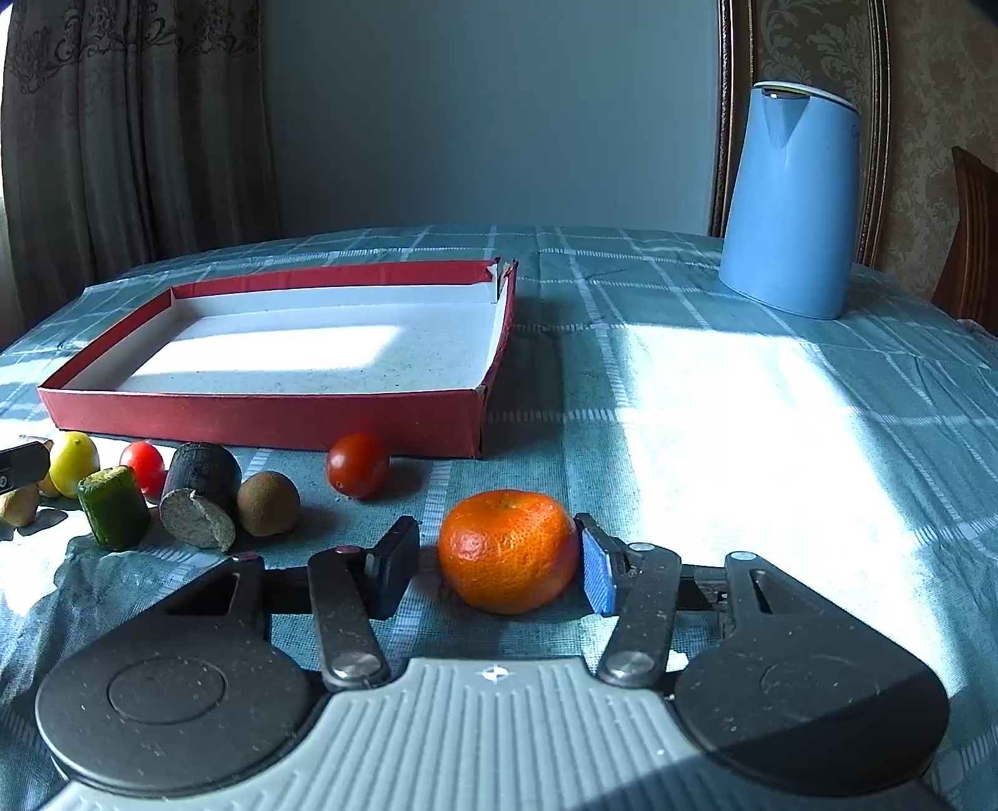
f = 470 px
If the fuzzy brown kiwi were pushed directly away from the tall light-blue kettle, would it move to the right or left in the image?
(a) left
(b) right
a
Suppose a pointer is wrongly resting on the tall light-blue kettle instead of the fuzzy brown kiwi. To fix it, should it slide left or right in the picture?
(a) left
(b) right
a
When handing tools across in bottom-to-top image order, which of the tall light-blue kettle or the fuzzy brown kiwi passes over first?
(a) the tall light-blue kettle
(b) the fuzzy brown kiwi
b
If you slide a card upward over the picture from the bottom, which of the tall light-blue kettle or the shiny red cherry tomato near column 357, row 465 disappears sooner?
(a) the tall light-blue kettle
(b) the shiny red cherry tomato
b
